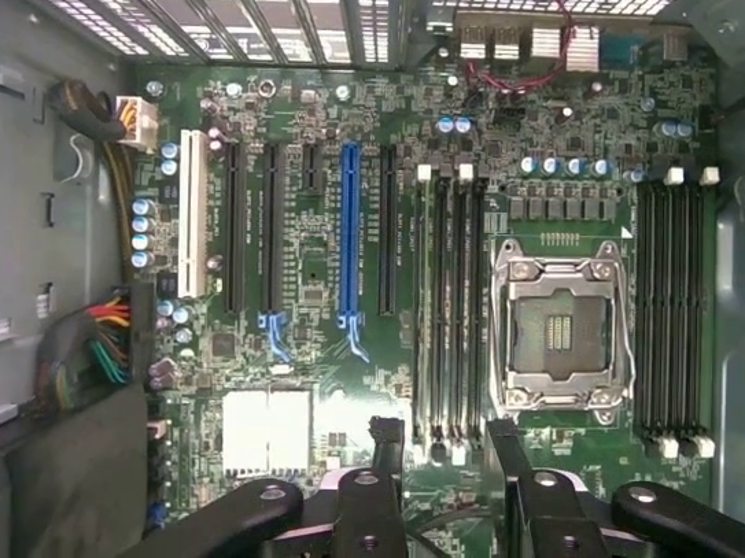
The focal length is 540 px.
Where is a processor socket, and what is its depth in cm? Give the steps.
Location: (561, 355)
Opposite edges: (561, 409), (565, 258)
Apparent size = √((565 - 561)² + (409 - 258)²) = 151 px
Actual size ≈ 8.3 cm
Distance from the camera = focal length · actual size / apparent size = 540 · 8.3 / 151 = 29.7 cm
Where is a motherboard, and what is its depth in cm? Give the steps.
Location: (434, 250)
Opposite edges: (157, 294), (712, 279)
Apparent size = √((712 - 157)² + (294 - 279)²) = 555 px
Actual size ≈ 30.7 cm
Distance from the camera = focal length · actual size / apparent size = 540 · 30.7 / 555 = 29.9 cm
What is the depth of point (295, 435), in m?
0.286
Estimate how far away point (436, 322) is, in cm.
29.6
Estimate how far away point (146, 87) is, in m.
0.289
